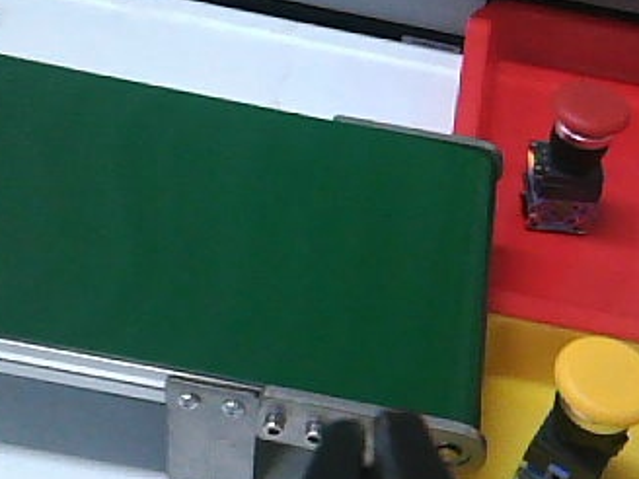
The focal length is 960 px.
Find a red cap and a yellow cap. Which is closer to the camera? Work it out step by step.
Red cap: pixel (591, 108), depth ~ 45.6 cm
Yellow cap: pixel (602, 378), depth ~ 34.5 cm
Depths: 34.5 < 45.6
Closer: yellow cap
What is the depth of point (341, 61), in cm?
59.3
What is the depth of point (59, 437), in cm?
38.6
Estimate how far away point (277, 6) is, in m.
0.614
